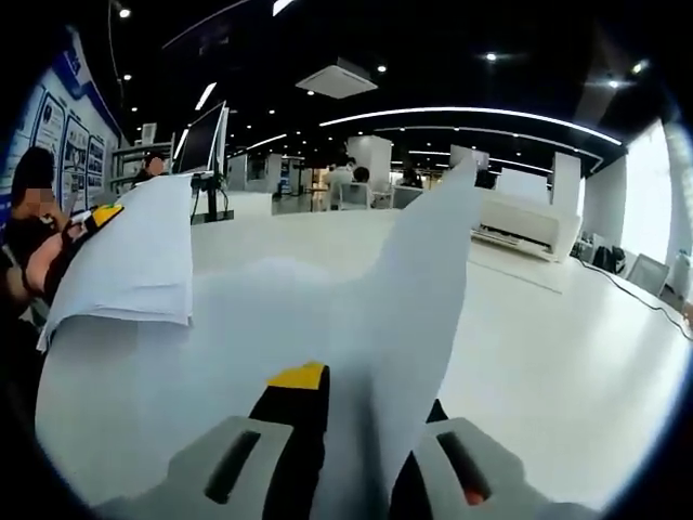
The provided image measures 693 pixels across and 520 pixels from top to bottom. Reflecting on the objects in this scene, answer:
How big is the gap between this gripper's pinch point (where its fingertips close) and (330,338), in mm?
32

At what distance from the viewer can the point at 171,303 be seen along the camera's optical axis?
0.396 ft

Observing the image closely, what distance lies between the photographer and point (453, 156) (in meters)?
2.626

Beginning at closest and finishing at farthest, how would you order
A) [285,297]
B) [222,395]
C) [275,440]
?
[275,440] < [222,395] < [285,297]

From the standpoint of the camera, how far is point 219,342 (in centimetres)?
13.0

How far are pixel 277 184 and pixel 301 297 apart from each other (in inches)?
167.97

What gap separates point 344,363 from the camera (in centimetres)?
12.7

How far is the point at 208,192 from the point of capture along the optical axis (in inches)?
27.61

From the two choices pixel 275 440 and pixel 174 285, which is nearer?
pixel 275 440

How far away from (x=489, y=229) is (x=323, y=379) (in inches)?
27.10

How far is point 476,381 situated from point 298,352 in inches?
4.53

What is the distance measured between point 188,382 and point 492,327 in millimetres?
230

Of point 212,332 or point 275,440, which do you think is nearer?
point 275,440

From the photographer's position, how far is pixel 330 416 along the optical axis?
0.091 m

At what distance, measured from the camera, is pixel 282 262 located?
0.285m

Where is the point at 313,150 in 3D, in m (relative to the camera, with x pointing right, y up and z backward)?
(-0.715, 2.405, -4.394)

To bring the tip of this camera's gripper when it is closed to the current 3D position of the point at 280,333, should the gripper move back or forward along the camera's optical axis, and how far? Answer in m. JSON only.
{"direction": "forward", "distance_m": 0.023}

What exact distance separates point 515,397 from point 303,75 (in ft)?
12.178

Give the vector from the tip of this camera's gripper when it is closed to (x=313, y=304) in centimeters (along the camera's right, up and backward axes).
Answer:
(-4.0, 2.0, -6.5)

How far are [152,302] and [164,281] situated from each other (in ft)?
0.063

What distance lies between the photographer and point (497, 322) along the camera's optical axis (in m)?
0.175

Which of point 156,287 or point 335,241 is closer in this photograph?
point 156,287

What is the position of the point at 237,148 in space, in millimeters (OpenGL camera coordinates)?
(-2538, 2653, -4378)

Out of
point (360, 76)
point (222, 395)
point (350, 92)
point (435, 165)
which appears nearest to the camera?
point (222, 395)

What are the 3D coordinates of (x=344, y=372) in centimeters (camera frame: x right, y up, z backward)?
(-0.1, -6.2, -12.0)

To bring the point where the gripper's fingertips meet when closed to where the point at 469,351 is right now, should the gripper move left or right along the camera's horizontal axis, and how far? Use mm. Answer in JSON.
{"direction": "right", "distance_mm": 77}

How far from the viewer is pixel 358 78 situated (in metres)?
2.372
